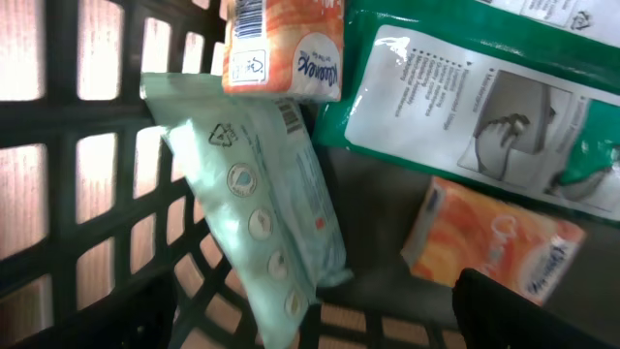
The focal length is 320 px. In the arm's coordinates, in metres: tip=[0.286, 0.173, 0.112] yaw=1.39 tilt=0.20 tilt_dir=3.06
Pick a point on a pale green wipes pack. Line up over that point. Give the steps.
Pale green wipes pack: at (262, 223)
Spot straight below the gripper: (312, 212)
Error right in the picture ≈ -0.019 m
Error up in the picture ≈ 0.006 m (as if seen from straight overhead; perspective puts the point's pixel below the landing spot)
Picture right, in the arm's axes = (cos(yaw), sin(yaw)) = (cos(1.39), sin(1.39)) = (0.180, 0.984)
Picture up, in the arm's axes = (-sin(yaw), cos(yaw)) = (-0.984, 0.180)
Move = error right × picture right + error up × picture up = -0.019 × (0.180, 0.984) + 0.006 × (-0.984, 0.180) = (-0.009, -0.018) m
New position = tip + move = (0.286, 0.173) + (-0.009, -0.018) = (0.277, 0.155) m
Distance to move = √((-0.009)² + (-0.018)²) = 0.02012 m
Lined up already (within 0.02 m)? 0.02012 ≥ 0.02, so no
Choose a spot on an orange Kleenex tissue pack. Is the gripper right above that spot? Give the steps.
Orange Kleenex tissue pack: at (281, 48)
Spot straight below the gripper: (312, 212)
Error right in the picture ≈ -0.012 m
Error up in the picture ≈ 0.071 m
Picture right, in the arm's axes = (cos(yaw), sin(yaw)) = (cos(1.39), sin(1.39)) = (0.180, 0.984)
Picture up, in the arm's axes = (-sin(yaw), cos(yaw)) = (-0.984, 0.180)
Move = error right × picture right + error up × picture up = -0.012 × (0.180, 0.984) + 0.071 × (-0.984, 0.180) = (-0.072, 0.001) m
New position = tip + move = (0.286, 0.173) + (-0.072, 0.001) = (0.214, 0.174) m
Distance to move = √((-0.072)² + 0.001²) = 0.072 m
Lined up (within 0.02 m)? 0.072 ≥ 0.02, so no
